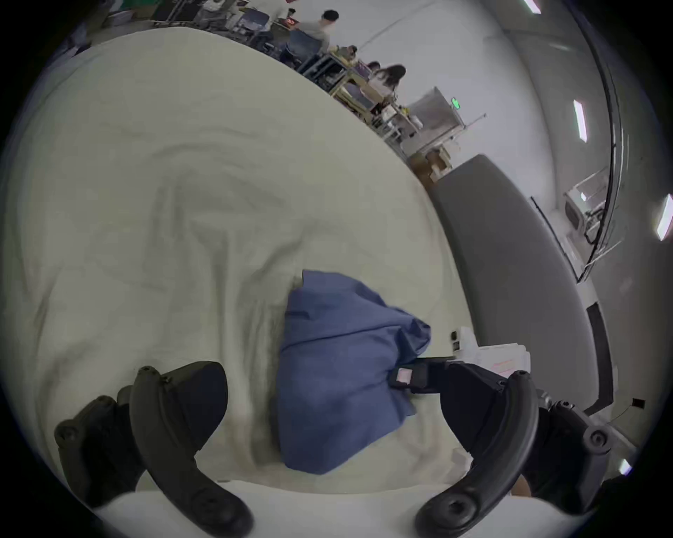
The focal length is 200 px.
Q1. Which is closest to the camera between the spot at pixel (436, 312) and the spot at pixel (364, 234)?
A1. spot at pixel (364, 234)

Q2. Judge whether the spot at pixel (343, 133) lies more than 40 inches away from the camera.
A2. No.

Q3. What distance is the spot at pixel (187, 352) from the camera at, in inches?
A3. 4.4

Q4. What distance separates the spot at pixel (468, 271) from the camera, in inches?
A4. 31.4

Q5. Give the depth of the spot at pixel (170, 230) relative to the camera. Measure in inches.
A5. 5.3

Q6. What's the distance to the spot at pixel (215, 259) from the camera position, in inches?
A6. 6.3

Q7. In three-dimensional space, how far apart are the spot at pixel (343, 133) and the spot at pixel (364, 234), in inches?
A7. 17.0

